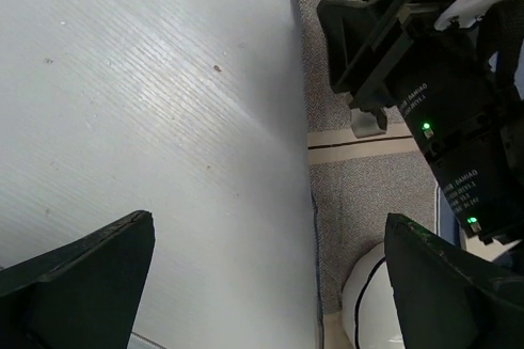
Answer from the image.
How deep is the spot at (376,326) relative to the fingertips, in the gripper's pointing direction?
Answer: The approach-axis offset between the TCP and the spot at (376,326) is 6.2 cm.
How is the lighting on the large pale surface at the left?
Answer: Bright, with a soft sheen
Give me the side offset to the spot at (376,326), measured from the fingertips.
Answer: The left/right displacement of the spot at (376,326) relative to the tool tip is 9.6 cm to the right.
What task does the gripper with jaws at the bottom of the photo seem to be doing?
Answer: It is hovering with open jaws over a bare surface, with no clear task under way yet.
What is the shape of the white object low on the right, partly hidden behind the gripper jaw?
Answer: Rounded, with a curved edge
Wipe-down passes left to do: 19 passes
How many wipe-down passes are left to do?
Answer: 19 passes
